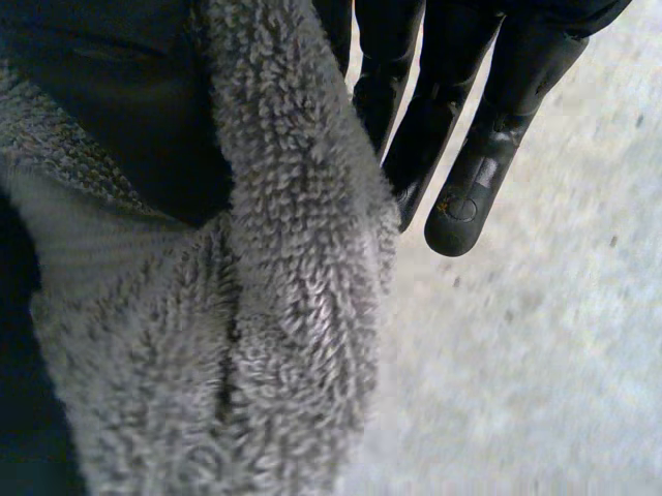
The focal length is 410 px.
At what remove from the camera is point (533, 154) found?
458mm

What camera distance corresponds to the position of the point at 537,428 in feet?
1.621

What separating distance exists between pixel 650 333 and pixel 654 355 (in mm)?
28

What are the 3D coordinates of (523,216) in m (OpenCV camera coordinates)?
(0.226, -0.032, 0.467)

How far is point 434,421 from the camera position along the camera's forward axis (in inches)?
20.03

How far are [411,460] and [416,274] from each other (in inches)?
9.57

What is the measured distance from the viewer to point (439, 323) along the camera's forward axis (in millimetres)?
493

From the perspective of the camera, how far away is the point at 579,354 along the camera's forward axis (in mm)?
477

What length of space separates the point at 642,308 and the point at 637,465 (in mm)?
193

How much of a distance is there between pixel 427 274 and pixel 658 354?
10.97 inches

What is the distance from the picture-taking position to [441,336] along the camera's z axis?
49.5 centimetres

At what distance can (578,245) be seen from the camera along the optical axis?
463mm

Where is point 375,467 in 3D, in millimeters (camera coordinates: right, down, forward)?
(63, 290, 525)

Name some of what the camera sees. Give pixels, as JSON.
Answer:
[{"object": "grey towel", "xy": [295, 311]}]

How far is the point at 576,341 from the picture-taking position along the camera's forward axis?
0.476 metres
